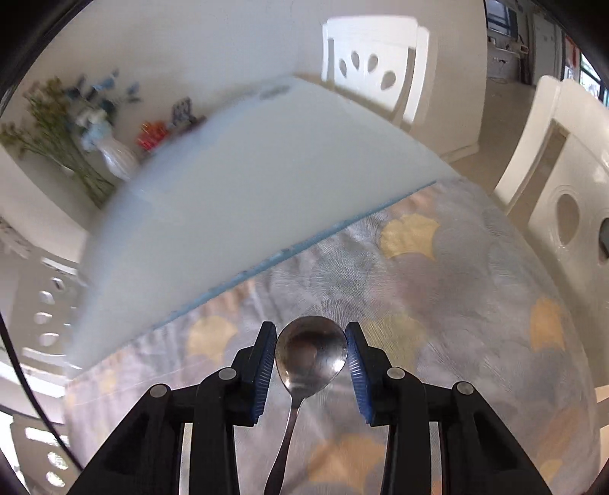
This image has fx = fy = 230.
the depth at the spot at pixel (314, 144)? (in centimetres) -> 30.4
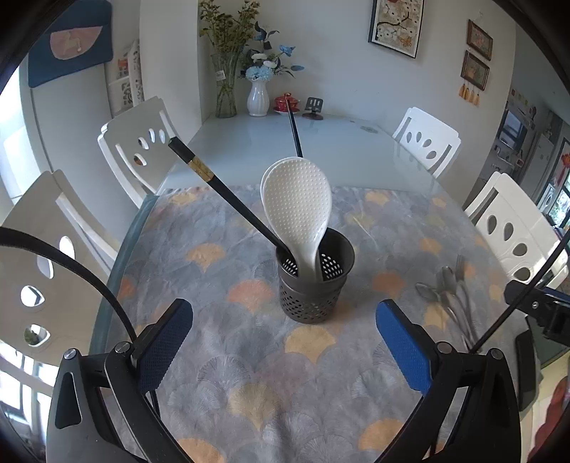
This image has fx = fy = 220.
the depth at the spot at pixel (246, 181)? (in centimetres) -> 44.6
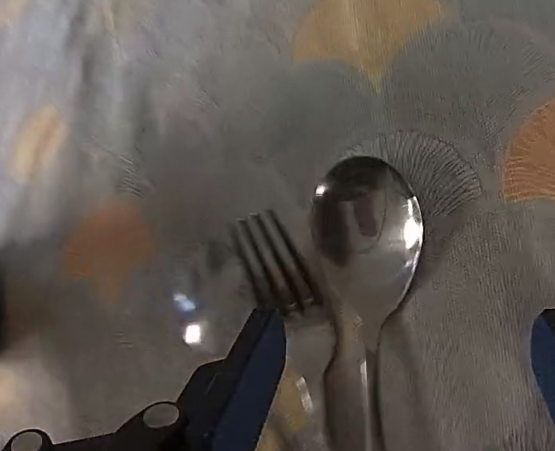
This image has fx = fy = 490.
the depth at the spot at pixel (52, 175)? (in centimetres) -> 24.4
